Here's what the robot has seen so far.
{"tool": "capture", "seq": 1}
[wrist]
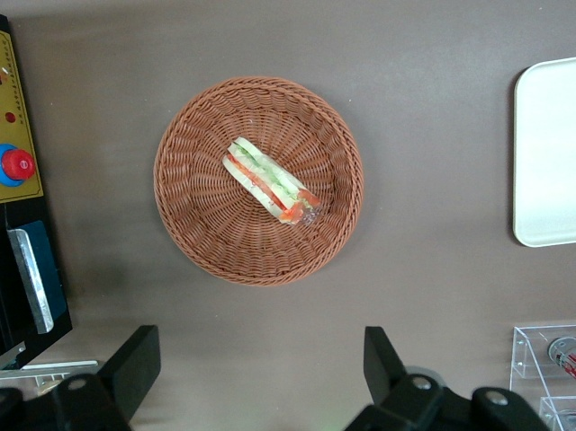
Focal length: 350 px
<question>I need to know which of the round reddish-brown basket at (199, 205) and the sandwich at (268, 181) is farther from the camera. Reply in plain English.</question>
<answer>The round reddish-brown basket is farther.</answer>
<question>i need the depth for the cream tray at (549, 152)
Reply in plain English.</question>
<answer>Somewhere near 501 millimeters.</answer>
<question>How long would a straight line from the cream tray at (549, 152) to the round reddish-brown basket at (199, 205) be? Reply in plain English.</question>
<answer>It's about 522 millimeters.</answer>
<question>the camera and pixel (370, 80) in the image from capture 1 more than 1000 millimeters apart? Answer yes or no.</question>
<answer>No.</answer>
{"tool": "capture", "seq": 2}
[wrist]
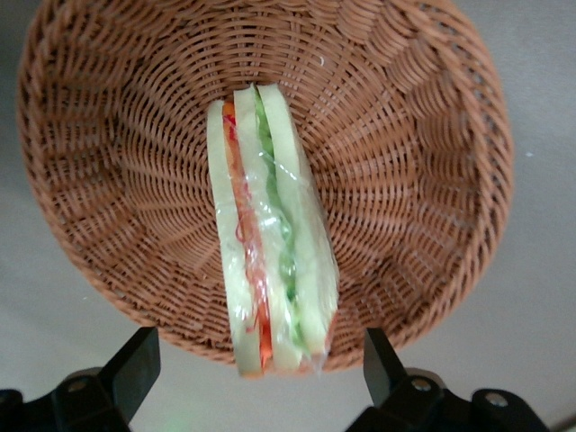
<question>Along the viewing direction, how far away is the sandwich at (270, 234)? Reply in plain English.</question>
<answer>The camera is 173 millimeters from the sandwich at (270, 234).</answer>
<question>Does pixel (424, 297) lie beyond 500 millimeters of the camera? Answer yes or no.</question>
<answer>No.</answer>
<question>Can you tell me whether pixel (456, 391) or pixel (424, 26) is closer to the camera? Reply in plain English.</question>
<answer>Pixel (424, 26) is nearer.</answer>
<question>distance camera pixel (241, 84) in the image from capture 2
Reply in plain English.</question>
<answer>It's roughly 216 millimeters from the lens.</answer>
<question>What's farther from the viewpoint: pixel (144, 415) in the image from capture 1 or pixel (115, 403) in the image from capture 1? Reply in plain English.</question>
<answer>Pixel (144, 415) in the image from capture 1, it's more distant.</answer>
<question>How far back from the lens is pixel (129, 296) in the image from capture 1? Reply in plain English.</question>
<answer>Roughly 598 millimeters from the viewpoint.</answer>
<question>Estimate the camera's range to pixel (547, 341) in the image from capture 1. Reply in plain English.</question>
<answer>Around 572 millimeters.</answer>
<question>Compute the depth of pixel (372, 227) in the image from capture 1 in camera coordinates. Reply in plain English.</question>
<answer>Pixel (372, 227) in the image from capture 1 sits about 547 millimeters away.</answer>
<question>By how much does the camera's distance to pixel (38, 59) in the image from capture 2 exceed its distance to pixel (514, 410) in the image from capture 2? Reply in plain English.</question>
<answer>It's 93 millimeters deeper.</answer>
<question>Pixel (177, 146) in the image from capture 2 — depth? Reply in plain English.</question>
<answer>241 millimeters from the camera.</answer>
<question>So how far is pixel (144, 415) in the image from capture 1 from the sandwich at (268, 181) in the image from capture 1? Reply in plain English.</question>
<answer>Roughly 537 millimeters.</answer>
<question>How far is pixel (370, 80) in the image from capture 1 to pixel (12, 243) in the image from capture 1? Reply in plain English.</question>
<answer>Close to 537 millimeters.</answer>
